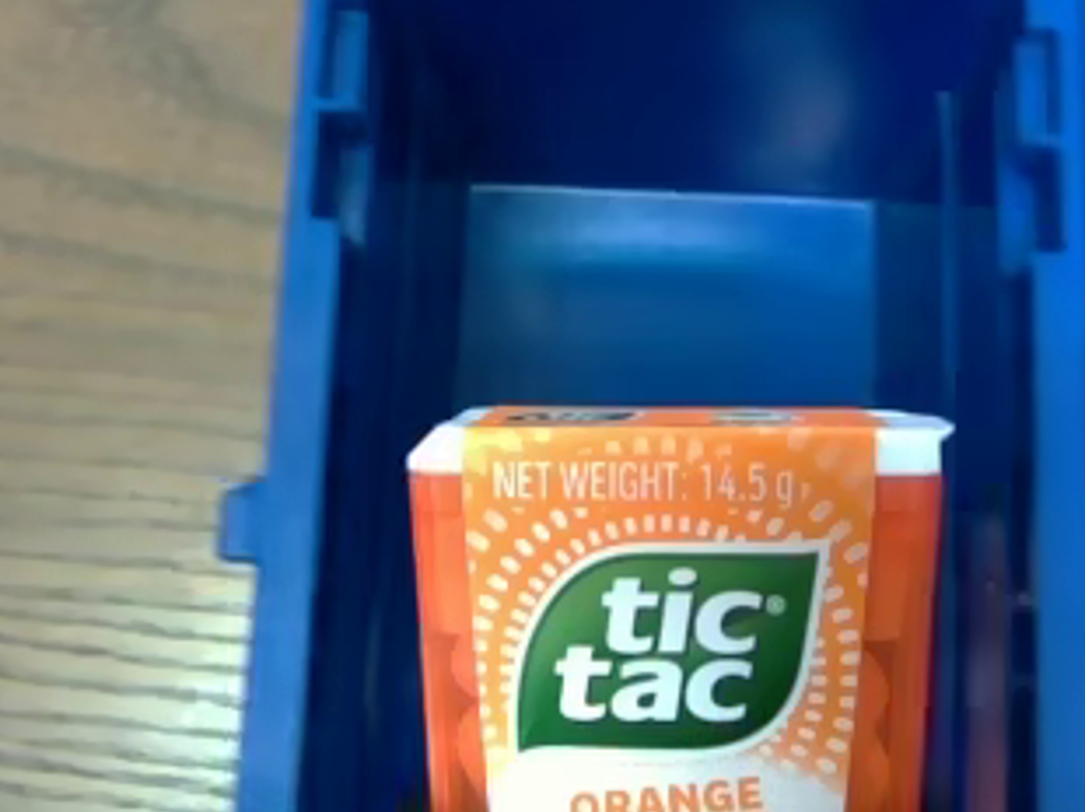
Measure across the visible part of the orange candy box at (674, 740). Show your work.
True span ≈ 3.5 cm
Edge pixels: (432, 740), (922, 740)
Apparent span = 922 - 432 = 490 px
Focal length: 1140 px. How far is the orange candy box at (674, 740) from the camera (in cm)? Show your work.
Depth = focal length × true span / apparent span = 1140 × 3.5 / 490 = 8.1 cm
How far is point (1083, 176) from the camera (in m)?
0.137
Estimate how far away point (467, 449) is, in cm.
7.6
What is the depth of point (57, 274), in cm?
21.6
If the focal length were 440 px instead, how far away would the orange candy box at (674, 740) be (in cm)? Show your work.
Depth = focal length × true span / apparent span = 440 × 3.5 / 490 = 3.1 cm
